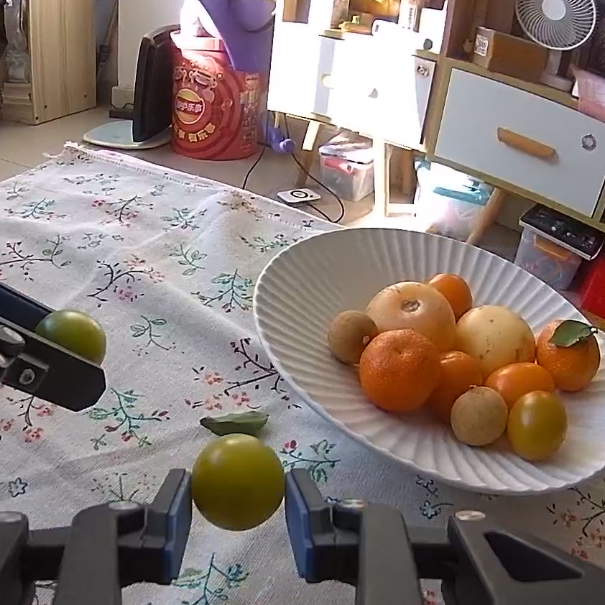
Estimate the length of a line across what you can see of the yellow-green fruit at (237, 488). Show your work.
Actual size ≈ 2.6 cm
Edge pixels: (237, 434), (237, 531)
Size in the image = 531 - 434 = 97 px
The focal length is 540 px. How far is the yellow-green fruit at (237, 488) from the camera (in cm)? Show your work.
Distance = focal length · actual size / size in the image = 540 · 2.6 / 97 = 14.5 cm
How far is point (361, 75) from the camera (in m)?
0.992
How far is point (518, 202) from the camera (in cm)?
101.7
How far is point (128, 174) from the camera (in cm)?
48.3
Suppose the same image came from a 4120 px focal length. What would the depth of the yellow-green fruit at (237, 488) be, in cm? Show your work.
Distance = focal length · actual size / size in the image = 4120 · 2.6 / 97 = 110.4 cm
